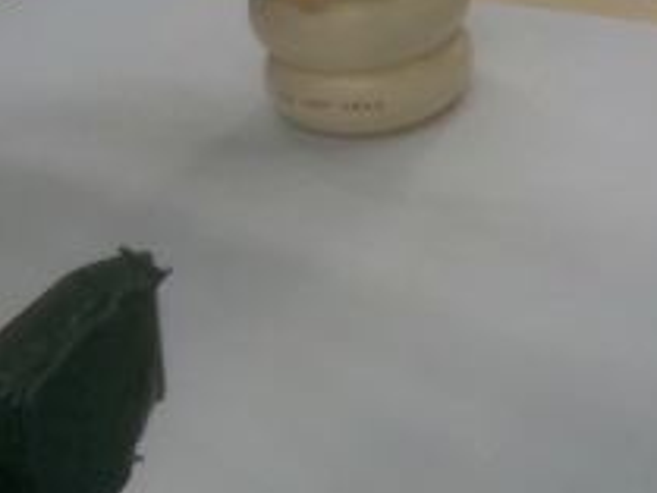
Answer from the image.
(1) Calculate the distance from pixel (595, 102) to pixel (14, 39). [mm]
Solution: 389 mm.
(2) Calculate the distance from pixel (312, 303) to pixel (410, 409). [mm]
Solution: 57 mm.
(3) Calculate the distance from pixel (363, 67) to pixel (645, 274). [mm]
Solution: 143 mm.
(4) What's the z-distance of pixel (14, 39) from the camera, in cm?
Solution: 48.1 cm.
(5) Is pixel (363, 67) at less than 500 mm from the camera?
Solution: Yep.
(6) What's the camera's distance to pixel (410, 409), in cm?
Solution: 20.0 cm.
